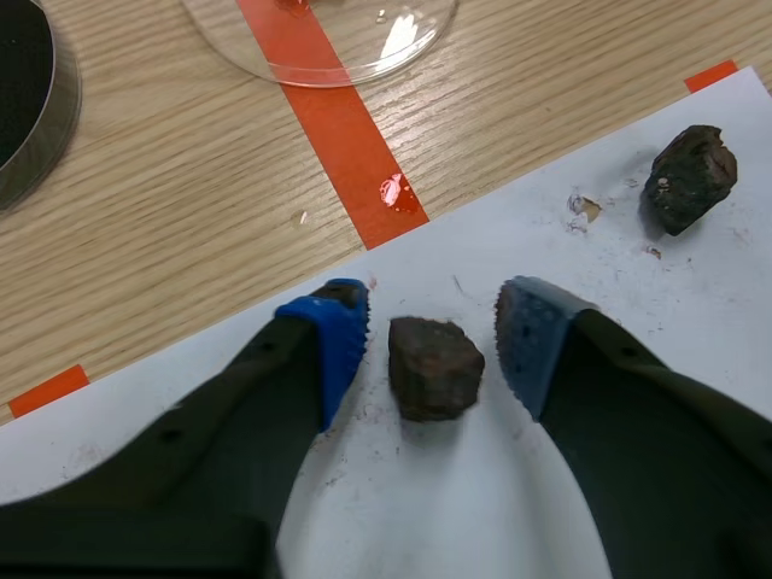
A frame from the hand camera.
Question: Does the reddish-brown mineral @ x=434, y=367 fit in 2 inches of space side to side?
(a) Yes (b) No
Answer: (a) Yes

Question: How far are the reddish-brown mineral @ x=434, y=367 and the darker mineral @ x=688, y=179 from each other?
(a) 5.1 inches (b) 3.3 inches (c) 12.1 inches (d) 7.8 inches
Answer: (b) 3.3 inches

